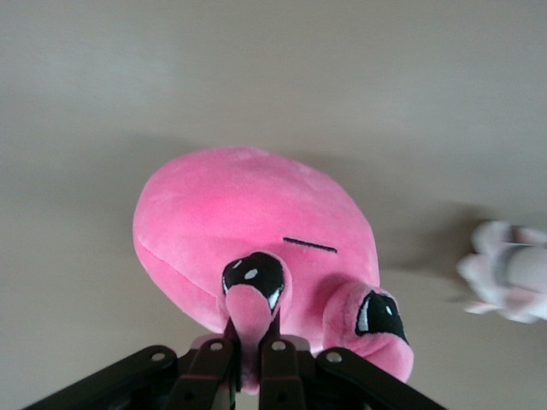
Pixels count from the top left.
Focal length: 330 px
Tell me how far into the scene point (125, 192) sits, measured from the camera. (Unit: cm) roughly 43.9 cm
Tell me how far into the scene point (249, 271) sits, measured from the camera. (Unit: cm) roughly 15.1 cm
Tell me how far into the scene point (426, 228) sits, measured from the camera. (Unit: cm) roughly 48.1 cm
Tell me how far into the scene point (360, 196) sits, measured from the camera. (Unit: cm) roughly 46.1 cm
